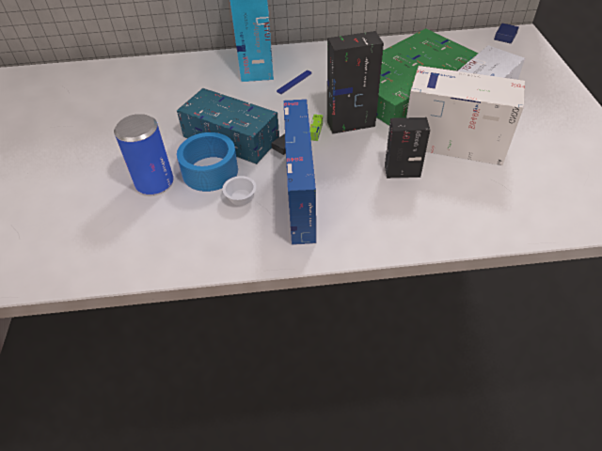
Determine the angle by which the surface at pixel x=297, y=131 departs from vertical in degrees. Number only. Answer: 90
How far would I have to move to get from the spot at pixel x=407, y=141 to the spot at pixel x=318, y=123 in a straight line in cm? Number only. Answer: 19.6
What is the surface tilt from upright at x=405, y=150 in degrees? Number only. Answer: 0
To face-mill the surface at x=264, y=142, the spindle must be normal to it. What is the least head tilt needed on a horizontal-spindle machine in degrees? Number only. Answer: 0
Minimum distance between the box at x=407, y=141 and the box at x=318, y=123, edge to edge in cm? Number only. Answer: 13.3
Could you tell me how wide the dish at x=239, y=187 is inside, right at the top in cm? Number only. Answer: 4.5
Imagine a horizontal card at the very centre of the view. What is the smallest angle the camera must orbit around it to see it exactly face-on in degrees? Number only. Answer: 41
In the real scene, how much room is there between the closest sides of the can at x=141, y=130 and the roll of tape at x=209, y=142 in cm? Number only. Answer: 1.4
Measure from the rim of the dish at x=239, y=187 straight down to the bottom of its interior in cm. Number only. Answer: 1.9
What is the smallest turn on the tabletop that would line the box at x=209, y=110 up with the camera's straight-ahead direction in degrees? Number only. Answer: 58
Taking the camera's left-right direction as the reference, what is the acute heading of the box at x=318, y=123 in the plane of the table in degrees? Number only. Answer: 78
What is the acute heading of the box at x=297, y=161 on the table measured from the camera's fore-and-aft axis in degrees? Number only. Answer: 1
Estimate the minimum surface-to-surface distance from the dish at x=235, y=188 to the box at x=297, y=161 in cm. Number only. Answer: 5.2
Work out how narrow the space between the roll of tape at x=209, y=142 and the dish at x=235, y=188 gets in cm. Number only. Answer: 1.2
